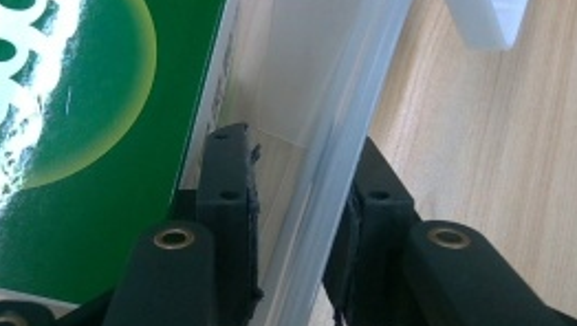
Relative to the camera, is the surface at column 148, row 124 nearer than the surface at column 509, row 150? Yes.
Are the camera and the surface at column 421, row 89 less than 24 centimeters apart? Yes.
If I'm looking through this camera, how far away is the surface at column 547, row 186? Use a full sentence. The distance from the camera to the surface at column 547, row 186 comes out to 18 centimeters.
